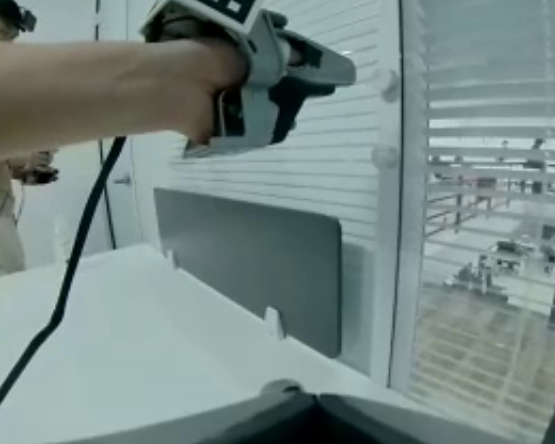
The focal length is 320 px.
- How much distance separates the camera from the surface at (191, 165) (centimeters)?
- about 82.9 cm
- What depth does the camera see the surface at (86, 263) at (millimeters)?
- about 1057 mm
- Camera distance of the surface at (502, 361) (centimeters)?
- about 29.2 cm
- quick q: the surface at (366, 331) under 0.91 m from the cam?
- yes
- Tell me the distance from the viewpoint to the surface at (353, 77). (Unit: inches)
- about 12.0 in
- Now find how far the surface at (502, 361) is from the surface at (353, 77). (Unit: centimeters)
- about 35.2 cm
